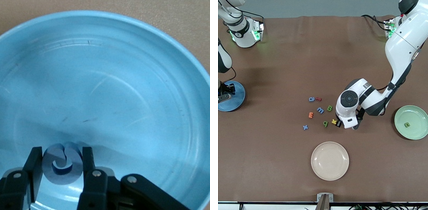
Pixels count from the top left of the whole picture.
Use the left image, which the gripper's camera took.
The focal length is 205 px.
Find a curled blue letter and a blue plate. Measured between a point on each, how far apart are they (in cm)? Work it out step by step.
Curled blue letter: at (61, 165), depth ≈ 14.8 cm
Blue plate: at (127, 67), depth ≈ 14.5 cm
Offset in the image plane ≈ 8.5 cm
Depth offset = 14.8 - 14.5 = 0.3 cm
Total distance = √(offset in the image plane² + depth offset²) = √(8.5² + 0.3²) = 8.5 cm
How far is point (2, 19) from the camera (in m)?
0.151
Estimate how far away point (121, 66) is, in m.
0.146
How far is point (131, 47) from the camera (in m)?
0.137
